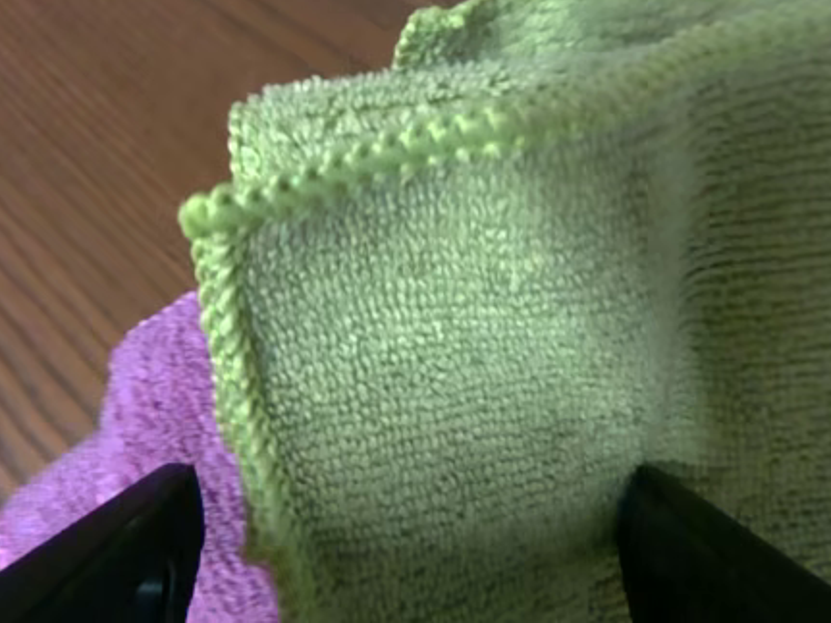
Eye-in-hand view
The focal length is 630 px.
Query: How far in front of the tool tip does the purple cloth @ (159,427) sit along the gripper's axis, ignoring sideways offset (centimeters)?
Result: 1.1 cm
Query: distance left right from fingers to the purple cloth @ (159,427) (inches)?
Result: Left: 1.6 in
